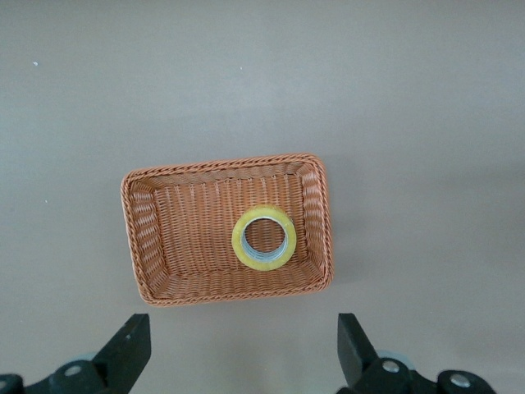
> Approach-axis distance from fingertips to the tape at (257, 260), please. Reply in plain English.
Only counting the approach direction, the tape at (257, 260) is forward of the fingertip plane by 39.4 centimeters.
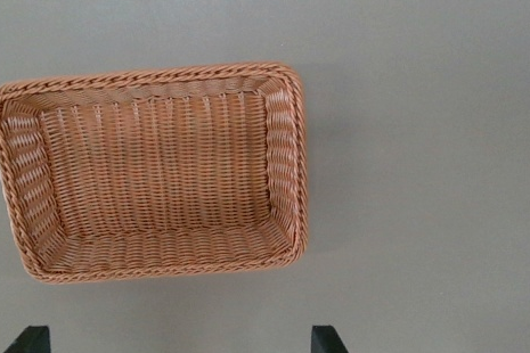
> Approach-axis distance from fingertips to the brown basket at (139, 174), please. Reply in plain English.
Only counting the approach direction, the brown basket at (139, 174) is forward of the fingertip plane by 39.4 centimeters.
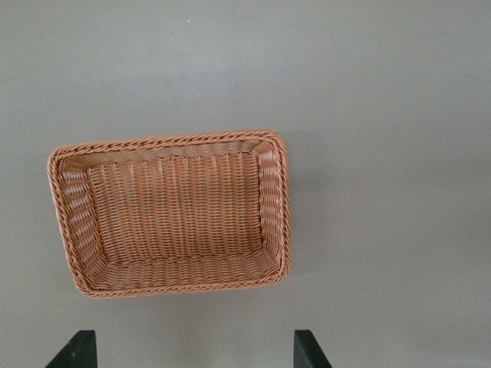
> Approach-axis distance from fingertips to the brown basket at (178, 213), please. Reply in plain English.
Only counting the approach direction, the brown basket at (178, 213) is forward of the fingertip plane by 39.3 centimeters.
